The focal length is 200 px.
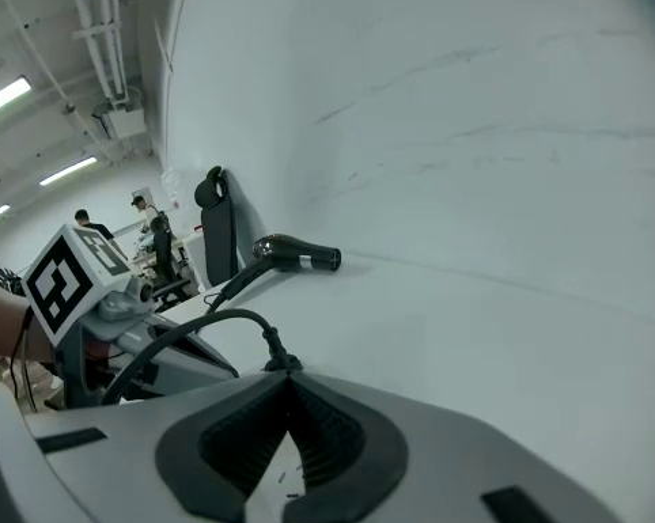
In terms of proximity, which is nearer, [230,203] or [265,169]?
[265,169]

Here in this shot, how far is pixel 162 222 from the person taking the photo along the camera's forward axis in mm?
1831

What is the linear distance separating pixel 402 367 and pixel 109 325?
0.859 feet

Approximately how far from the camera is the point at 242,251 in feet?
3.820

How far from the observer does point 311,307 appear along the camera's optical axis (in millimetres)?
320

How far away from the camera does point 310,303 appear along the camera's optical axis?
1.090 ft

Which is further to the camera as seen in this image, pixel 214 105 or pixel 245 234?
pixel 245 234

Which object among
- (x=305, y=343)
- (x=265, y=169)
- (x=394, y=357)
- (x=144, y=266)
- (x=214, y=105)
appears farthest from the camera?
(x=144, y=266)

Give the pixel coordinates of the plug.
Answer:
[279,364]

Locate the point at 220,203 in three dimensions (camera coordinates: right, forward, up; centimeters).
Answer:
(-48.8, 86.0, 28.0)

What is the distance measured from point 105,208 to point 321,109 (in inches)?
218.11

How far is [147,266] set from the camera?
6.484 ft

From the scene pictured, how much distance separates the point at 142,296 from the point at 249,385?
14.5 centimetres

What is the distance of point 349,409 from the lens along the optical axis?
0.069 metres

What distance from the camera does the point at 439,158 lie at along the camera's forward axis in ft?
0.906

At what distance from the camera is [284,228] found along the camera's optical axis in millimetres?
693

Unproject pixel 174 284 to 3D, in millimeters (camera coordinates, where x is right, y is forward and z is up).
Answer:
(-919, 1030, -133)

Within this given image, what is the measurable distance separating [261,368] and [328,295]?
6.50 inches
